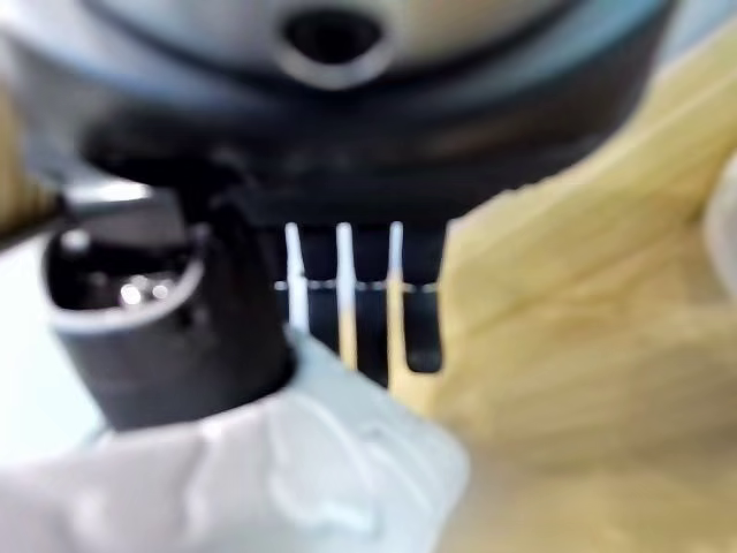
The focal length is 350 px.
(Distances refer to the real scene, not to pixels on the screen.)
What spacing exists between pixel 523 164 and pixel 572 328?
0.174 m

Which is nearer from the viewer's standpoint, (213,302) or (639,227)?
(213,302)

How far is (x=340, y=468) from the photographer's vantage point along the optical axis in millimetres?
65

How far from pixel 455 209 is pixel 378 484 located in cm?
5.8

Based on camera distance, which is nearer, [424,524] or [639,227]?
[424,524]

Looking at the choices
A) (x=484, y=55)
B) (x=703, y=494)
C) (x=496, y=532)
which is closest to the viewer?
(x=484, y=55)

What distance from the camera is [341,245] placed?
5.00 inches

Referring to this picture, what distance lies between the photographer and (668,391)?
0.139m

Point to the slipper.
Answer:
(288, 483)

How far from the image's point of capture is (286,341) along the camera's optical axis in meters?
0.073

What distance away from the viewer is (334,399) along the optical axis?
0.239 ft

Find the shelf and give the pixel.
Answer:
(599, 347)

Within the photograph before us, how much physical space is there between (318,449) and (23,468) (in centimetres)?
4.3

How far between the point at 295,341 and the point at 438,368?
0.229 ft

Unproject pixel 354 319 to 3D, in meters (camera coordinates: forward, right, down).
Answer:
(0.126, -0.005, 0.011)

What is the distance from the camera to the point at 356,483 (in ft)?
0.219

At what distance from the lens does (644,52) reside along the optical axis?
0.047 metres

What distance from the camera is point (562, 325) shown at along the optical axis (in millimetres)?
206

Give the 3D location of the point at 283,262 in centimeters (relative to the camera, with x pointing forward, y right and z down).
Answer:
(11.9, -2.9, -0.9)
